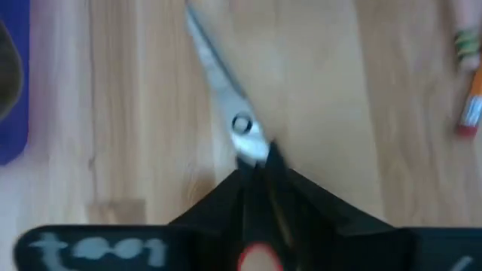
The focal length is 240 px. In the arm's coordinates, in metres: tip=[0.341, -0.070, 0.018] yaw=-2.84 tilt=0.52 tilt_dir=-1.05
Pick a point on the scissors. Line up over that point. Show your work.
Scissors: at (268, 210)
Where the gripper would land: (266, 180)
Gap right in the picture ≈ 0.001 m
Gap up in the picture ≈ -0.015 m
Picture right, in the arm's axes = (cos(yaw), sin(yaw)) = (cos(-2.84), sin(-2.84)) = (-0.955, -0.297)
Picture up, in the arm's axes = (-sin(yaw), cos(yaw)) = (0.297, -0.955)
Move = gap right × picture right + gap up × picture up = 0.001 × (-0.955, -0.297) + (-0.015) × (0.297, -0.955) = (-0.005, 0.014) m
Goal = tip + move = (0.341, -0.070) + (-0.005, 0.014) = (0.336, -0.056) m
Distance to move = √((-0.005)² + 0.014²) = 0.015 m
Lined up already (within 0.02 m)? 0.015 < 0.02, so yes
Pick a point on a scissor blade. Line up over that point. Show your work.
Scissor blade: at (251, 146)
Where the gripper would land: (266, 180)
Gap right in the picture ≈ -0.007 m
Gap up in the picture ≈ 0.017 m
Picture right, in the arm's axes = (cos(yaw), sin(yaw)) = (cos(-2.84), sin(-2.84)) = (-0.955, -0.297)
Picture up, in the arm's axes = (-sin(yaw), cos(yaw)) = (0.297, -0.955)
Move = gap right × picture right + gap up × picture up = -0.007 × (-0.955, -0.297) + 0.017 × (0.297, -0.955) = (0.012, -0.014) m
Goal = tip + move = (0.341, -0.070) + (0.012, -0.014) = (0.353, -0.084) m
Distance to move = √(0.012² + (-0.014)²) = 0.018 m
Lined up already (within 0.02 m)? 0.018 < 0.02, so yes
